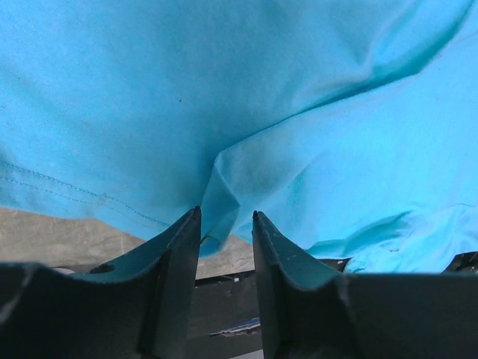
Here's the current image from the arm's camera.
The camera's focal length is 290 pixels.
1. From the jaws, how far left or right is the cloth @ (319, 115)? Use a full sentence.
The sideways correction needed to align the end effector with the cloth @ (319, 115) is 5.0 centimetres to the right.
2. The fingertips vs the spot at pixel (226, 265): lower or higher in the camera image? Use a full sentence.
The fingertips are higher in the camera image.
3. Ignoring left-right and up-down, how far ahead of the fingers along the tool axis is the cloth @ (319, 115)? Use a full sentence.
In the gripper's forward direction, the gap from the tips to the cloth @ (319, 115) measures 5.0 centimetres.
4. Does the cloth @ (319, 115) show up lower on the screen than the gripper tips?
No.
